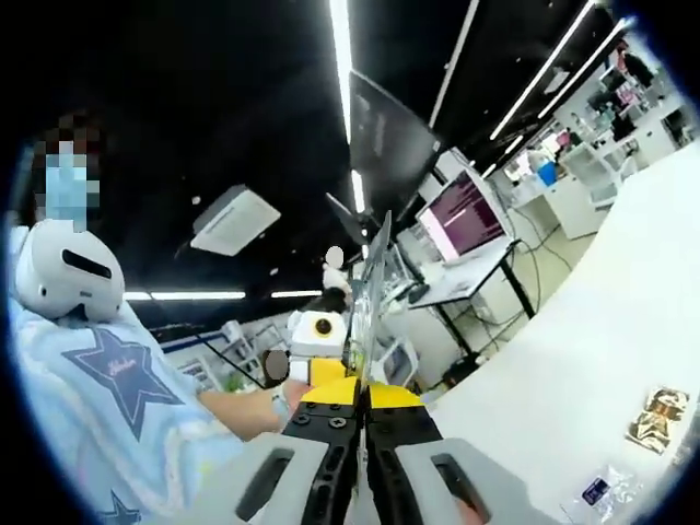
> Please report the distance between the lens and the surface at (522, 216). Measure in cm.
About 259.9 centimeters from the camera.
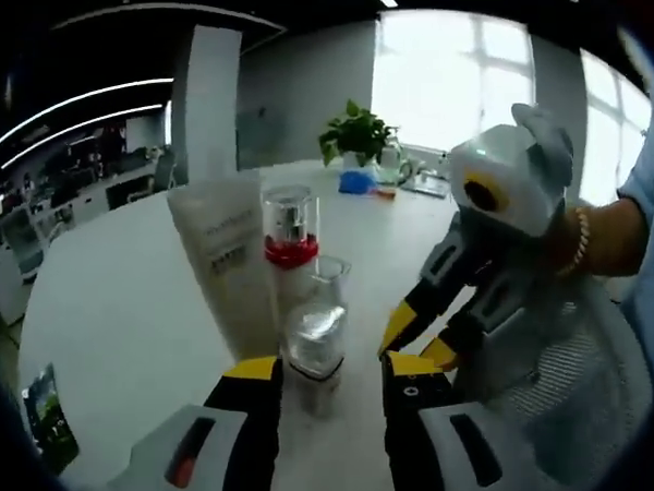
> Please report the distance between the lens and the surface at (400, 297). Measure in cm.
About 31.0 centimeters from the camera.
